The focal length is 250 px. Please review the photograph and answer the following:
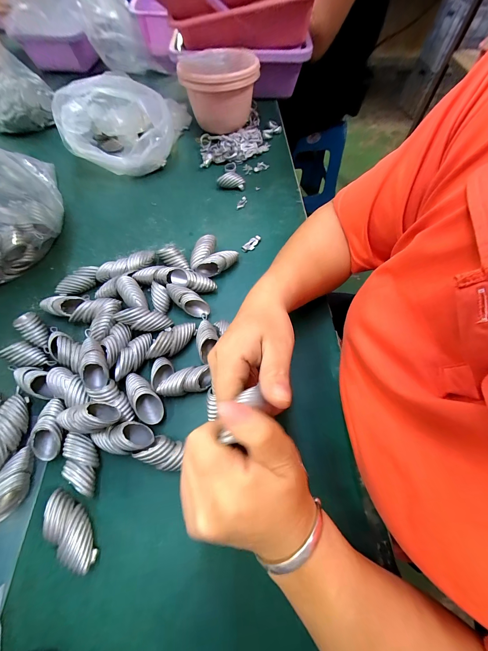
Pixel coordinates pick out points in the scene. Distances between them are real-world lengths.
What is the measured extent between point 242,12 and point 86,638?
2.639 ft

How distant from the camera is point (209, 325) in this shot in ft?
0.97

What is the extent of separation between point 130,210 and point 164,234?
0.09 meters

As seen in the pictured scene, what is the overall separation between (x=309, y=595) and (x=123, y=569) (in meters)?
0.16

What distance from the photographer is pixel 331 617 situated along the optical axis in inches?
5.71

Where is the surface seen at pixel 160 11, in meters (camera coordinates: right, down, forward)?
(-0.163, -0.613, 0.488)

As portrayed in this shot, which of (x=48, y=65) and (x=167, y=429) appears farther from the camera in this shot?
(x=48, y=65)

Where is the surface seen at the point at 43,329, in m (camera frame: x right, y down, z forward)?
(-0.243, 0.005, 0.303)

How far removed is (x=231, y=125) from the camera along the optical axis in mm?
520

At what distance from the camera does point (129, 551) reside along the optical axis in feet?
0.71

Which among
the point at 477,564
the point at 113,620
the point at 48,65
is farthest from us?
the point at 48,65

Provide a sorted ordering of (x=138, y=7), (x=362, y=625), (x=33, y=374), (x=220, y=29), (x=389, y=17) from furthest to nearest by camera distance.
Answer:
(x=389, y=17) → (x=138, y=7) → (x=220, y=29) → (x=33, y=374) → (x=362, y=625)

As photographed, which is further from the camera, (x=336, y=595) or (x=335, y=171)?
(x=335, y=171)

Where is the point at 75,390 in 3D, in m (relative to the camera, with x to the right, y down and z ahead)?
(-0.176, 0.068, 0.261)

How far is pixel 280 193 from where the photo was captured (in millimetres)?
443

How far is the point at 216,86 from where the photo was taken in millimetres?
420

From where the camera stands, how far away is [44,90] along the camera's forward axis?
1.674 feet

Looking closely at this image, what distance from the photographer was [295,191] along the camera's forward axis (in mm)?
440

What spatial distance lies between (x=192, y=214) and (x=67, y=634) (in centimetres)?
47.9

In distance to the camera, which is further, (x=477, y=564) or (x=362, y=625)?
(x=362, y=625)

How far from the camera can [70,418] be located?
235 millimetres

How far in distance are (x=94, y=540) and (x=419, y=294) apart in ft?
1.11

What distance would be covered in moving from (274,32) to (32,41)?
592 mm
